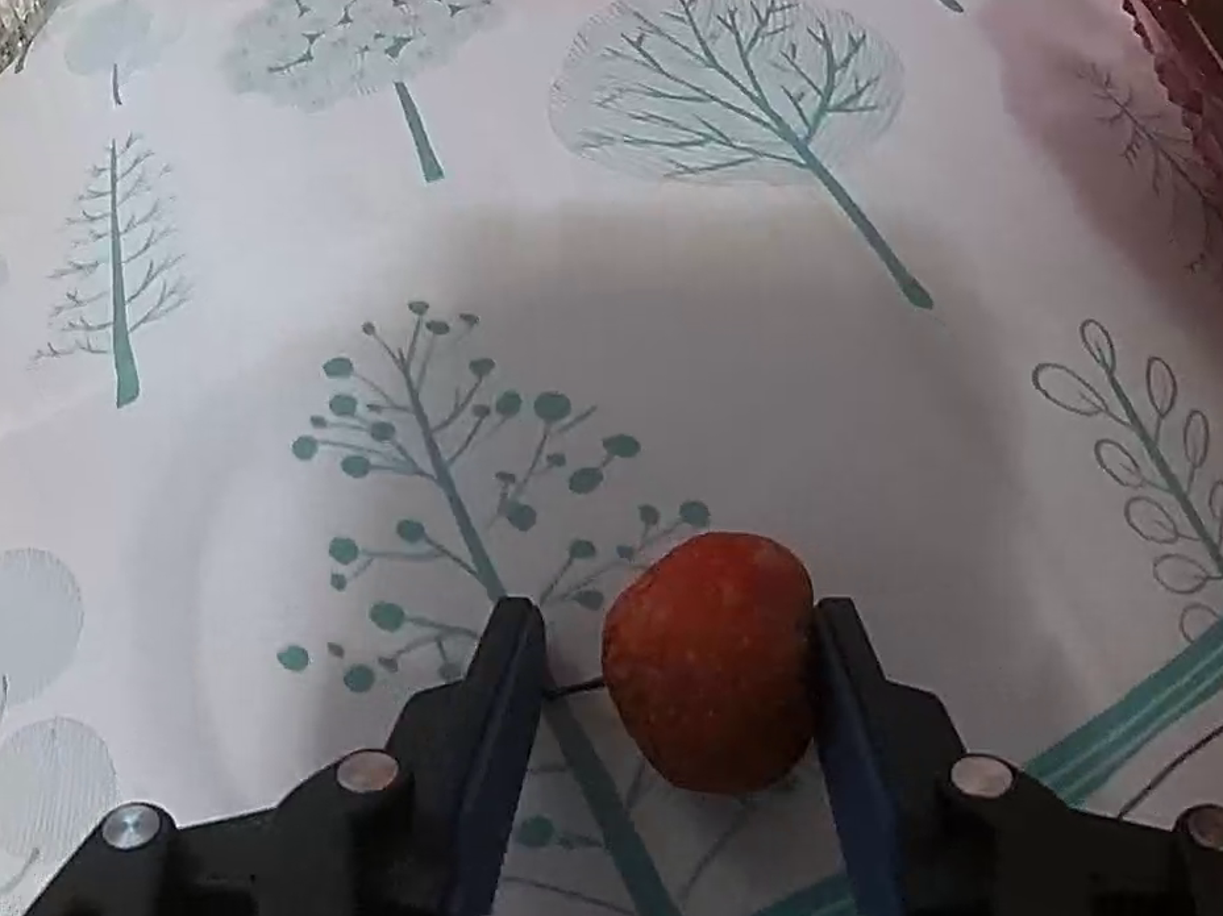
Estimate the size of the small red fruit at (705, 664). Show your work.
Actual size ≈ 2.8 cm
Edge pixels: (600, 664), (814, 664)
Apparent size = 814 - 600 = 214 px
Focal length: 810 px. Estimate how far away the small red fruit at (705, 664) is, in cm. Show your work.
Depth = focal length · actual size / apparent size = 810 · 2.8 / 214 = 10.6 cm
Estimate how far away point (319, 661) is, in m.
0.125
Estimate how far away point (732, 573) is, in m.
0.104
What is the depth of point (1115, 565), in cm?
13.7
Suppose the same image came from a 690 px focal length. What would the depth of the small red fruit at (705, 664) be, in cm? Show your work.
Depth = focal length · actual size / apparent size = 690 · 2.8 / 214 = 9.0 cm
